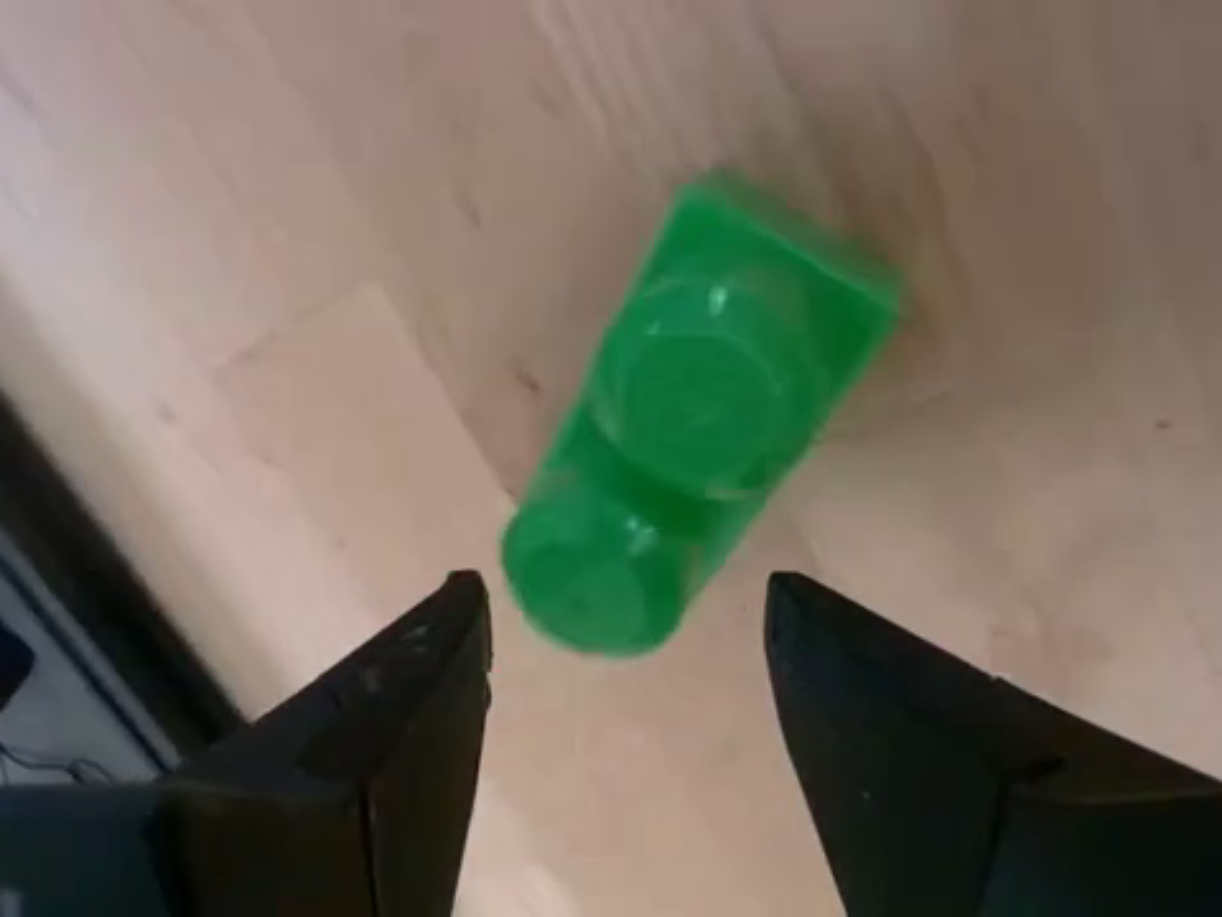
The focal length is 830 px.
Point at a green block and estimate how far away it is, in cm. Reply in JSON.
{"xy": [703, 406], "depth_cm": 8.7}
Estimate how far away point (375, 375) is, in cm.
14.7
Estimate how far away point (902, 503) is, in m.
0.122
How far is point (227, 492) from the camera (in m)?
0.175
